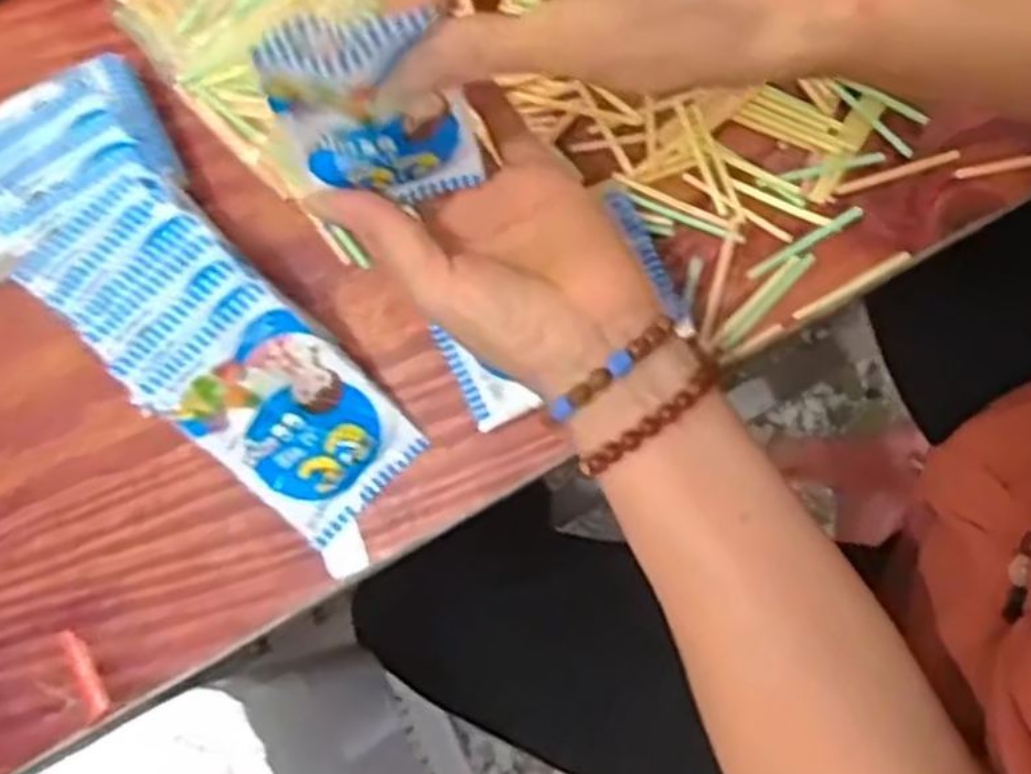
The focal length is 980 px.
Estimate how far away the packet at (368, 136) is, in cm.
34.0
